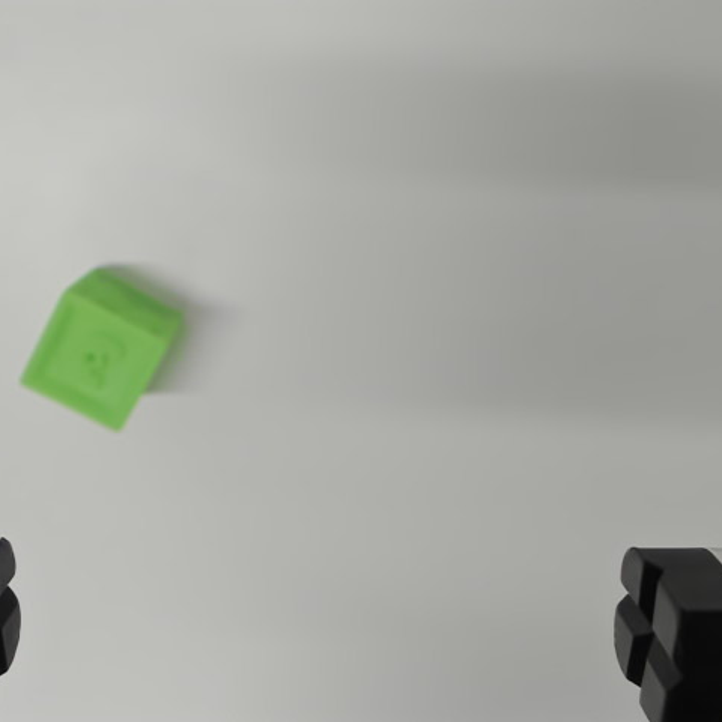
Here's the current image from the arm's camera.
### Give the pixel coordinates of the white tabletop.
x=473, y=301

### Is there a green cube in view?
yes

